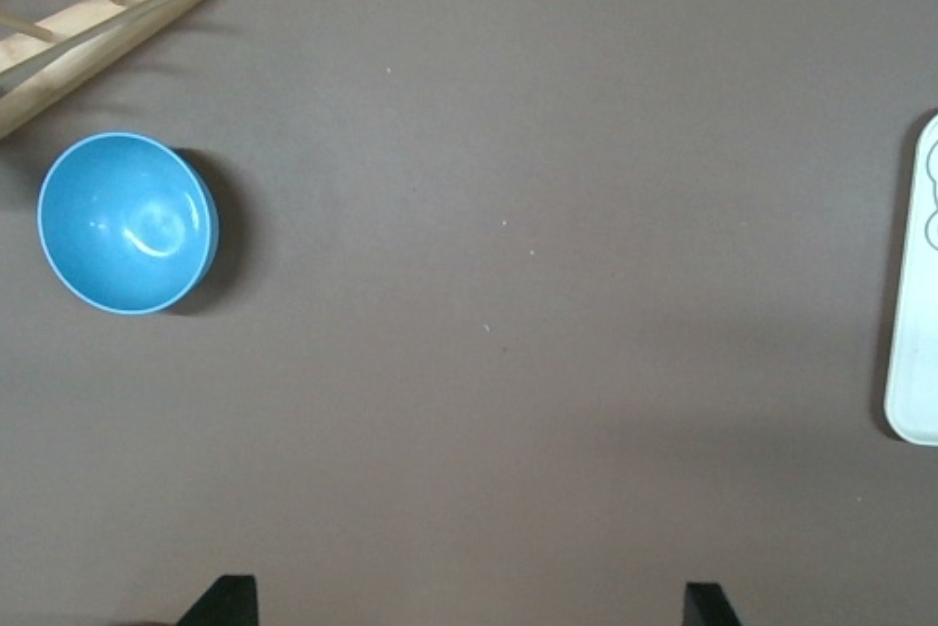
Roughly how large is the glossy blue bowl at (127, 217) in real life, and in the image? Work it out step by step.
Real span ~ 13.3 cm
Opposite edges: (64, 283), (185, 163)
Apparent span = sqrt((185 - 64)**2 + (283 - 163)**2) = 170 px
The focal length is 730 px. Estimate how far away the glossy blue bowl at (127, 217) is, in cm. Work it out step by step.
Depth = focal length * real span / apparent span = 730 * 13.3 / 170 = 57.1 cm
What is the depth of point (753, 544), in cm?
61.3
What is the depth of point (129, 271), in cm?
57.6
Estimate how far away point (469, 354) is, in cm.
59.9
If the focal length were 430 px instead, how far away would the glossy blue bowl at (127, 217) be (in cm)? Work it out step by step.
Depth = focal length * real span / apparent span = 430 * 13.3 / 170 = 33.6 cm
